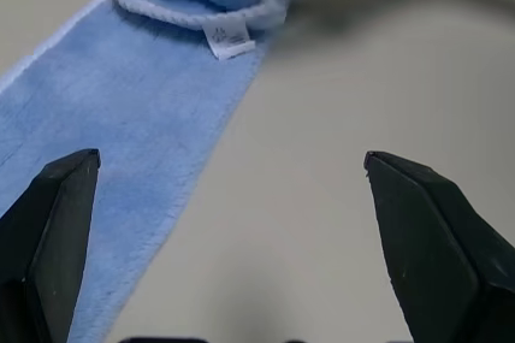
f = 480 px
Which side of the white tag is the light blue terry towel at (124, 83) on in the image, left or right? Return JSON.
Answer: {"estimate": "left"}
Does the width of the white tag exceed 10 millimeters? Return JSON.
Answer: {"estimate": true}
